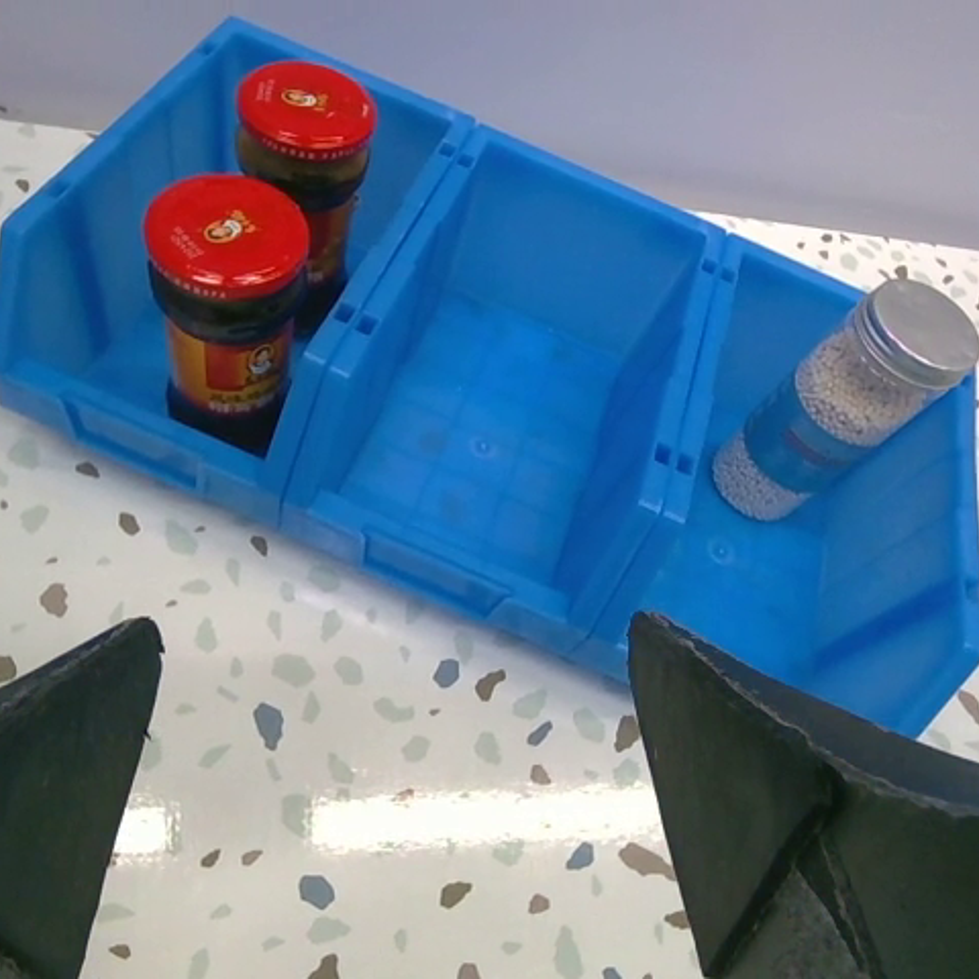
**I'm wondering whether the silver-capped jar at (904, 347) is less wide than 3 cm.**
no

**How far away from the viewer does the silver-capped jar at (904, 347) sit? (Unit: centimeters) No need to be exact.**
36 cm

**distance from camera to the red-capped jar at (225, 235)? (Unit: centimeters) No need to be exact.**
32 cm

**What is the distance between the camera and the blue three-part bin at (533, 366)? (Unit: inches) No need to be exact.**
20 in

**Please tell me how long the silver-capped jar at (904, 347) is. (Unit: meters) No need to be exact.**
0.15 m

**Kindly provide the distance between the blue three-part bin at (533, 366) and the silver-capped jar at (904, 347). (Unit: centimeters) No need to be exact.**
21 cm

